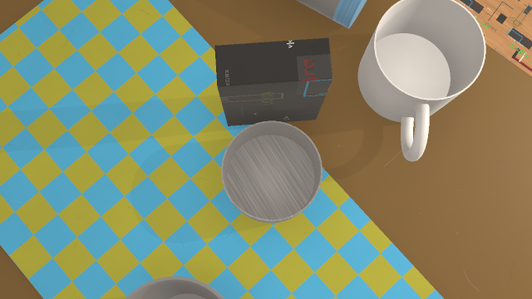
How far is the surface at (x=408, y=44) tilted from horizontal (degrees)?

around 0 degrees

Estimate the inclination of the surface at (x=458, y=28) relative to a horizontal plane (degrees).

around 90 degrees

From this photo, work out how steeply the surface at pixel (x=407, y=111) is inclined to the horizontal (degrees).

around 89 degrees

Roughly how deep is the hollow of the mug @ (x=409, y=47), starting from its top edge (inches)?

around 3 inches

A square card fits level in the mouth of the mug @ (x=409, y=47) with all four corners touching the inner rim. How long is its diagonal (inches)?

around 3 inches

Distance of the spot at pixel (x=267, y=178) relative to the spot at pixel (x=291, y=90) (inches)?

around 4 inches

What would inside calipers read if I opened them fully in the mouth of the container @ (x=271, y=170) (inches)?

around 3 inches

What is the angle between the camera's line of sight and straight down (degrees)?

around 10 degrees

